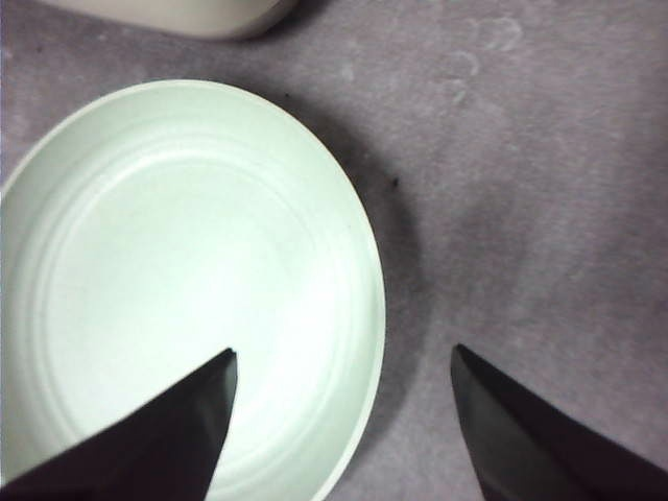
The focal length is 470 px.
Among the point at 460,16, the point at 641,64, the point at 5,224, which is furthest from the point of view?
the point at 5,224

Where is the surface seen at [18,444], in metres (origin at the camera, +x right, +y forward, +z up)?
(-0.147, 0.213, -0.089)

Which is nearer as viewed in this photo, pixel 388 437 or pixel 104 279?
pixel 388 437

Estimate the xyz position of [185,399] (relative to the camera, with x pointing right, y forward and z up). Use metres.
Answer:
(-0.031, 0.093, -0.030)

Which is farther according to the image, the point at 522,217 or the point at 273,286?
the point at 273,286

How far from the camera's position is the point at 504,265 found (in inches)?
7.31

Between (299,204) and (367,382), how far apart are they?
0.082 meters

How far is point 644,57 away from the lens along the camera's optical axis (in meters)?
0.182

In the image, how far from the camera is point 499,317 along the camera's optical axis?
184 mm

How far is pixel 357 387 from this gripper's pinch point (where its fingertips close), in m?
0.058

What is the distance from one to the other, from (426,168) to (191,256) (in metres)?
0.114

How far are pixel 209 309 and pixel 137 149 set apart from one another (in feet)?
0.277

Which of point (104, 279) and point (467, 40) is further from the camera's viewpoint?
point (104, 279)

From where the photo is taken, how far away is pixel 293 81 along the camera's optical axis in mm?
220

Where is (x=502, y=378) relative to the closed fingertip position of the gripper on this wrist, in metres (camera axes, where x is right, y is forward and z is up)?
(0.033, -0.022, 0.002)

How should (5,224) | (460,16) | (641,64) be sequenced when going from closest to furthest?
(641,64)
(460,16)
(5,224)

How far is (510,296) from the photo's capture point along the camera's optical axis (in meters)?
0.184

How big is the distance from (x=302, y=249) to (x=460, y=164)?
3.01 inches

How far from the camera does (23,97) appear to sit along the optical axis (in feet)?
0.857

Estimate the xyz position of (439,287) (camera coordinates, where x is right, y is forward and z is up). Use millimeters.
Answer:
(40, 191, -16)

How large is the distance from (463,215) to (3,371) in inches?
8.85

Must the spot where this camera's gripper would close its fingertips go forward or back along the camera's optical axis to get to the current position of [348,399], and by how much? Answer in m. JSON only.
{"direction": "forward", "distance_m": 0.056}

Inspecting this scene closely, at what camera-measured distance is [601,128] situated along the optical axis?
18.3 cm

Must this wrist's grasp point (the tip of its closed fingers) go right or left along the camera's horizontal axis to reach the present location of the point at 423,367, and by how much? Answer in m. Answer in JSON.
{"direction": "right", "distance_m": 0.031}

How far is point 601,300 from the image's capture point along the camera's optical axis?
0.575 ft

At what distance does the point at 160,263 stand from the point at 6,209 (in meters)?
0.077

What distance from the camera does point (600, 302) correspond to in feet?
0.575
